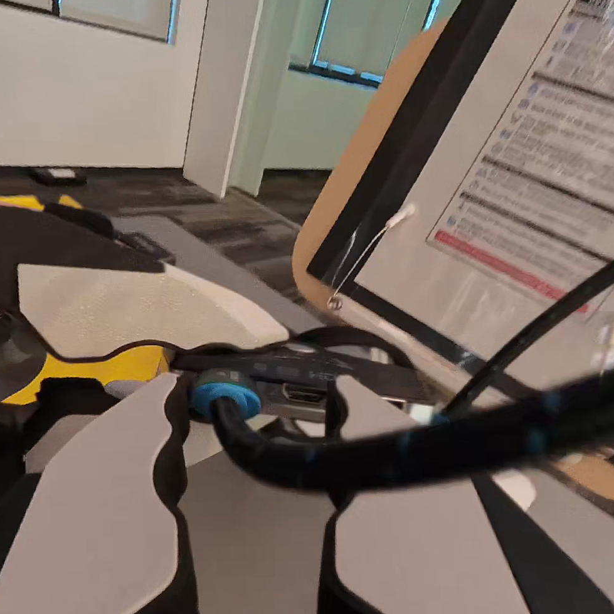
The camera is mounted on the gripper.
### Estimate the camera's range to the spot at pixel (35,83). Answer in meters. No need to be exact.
The camera is 2.77m from the spot at pixel (35,83).

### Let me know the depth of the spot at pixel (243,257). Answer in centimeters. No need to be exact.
Maybe 279cm.

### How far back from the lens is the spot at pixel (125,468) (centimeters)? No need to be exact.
Its depth is about 9cm.

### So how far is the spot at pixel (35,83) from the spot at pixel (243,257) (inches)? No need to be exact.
Approximately 54in.

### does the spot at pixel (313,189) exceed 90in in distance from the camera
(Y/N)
Y

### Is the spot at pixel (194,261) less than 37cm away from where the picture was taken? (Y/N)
N

